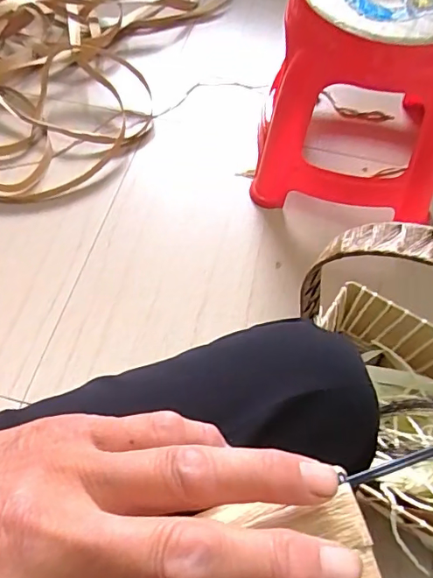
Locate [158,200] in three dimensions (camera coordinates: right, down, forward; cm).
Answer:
(-10.7, -16.1, 93.4)

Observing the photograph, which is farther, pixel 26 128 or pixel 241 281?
pixel 26 128

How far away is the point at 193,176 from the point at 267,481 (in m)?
0.846

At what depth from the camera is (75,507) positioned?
0.480 ft

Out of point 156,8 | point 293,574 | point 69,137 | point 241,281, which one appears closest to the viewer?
point 293,574

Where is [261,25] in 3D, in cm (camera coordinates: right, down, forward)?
(11.0, -63.7, 125.4)

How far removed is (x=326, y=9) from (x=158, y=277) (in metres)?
0.458

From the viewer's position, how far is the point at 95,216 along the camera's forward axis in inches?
35.87

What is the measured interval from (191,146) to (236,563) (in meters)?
0.936

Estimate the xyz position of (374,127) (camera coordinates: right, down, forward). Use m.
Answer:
(0.316, -0.321, 1.019)

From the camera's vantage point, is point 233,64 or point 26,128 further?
point 233,64

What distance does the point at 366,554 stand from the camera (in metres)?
0.168

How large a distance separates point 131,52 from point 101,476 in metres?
1.163

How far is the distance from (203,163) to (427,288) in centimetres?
46.9

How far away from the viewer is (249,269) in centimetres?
87.5

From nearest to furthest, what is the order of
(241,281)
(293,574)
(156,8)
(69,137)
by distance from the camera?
(293,574) < (241,281) < (69,137) < (156,8)

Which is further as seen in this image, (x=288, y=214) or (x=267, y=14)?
(x=267, y=14)

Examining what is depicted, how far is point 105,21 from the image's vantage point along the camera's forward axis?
3.778ft

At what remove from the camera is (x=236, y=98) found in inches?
41.52

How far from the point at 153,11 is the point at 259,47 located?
265 millimetres

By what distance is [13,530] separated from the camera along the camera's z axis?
0.449 ft

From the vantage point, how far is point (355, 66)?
675 mm

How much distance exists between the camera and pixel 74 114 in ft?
3.454
